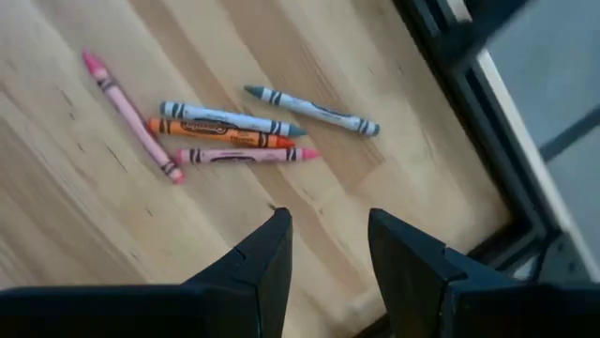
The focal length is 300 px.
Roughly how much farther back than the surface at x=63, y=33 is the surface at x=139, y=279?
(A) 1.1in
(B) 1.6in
A
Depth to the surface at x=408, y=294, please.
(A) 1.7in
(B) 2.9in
B
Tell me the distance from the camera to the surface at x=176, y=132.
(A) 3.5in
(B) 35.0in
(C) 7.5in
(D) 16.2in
C
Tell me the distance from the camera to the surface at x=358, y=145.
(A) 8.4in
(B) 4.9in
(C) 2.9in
A
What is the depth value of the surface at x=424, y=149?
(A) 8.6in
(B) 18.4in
A
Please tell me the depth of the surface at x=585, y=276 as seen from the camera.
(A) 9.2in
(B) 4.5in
A
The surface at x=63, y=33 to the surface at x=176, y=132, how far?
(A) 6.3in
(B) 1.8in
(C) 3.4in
C
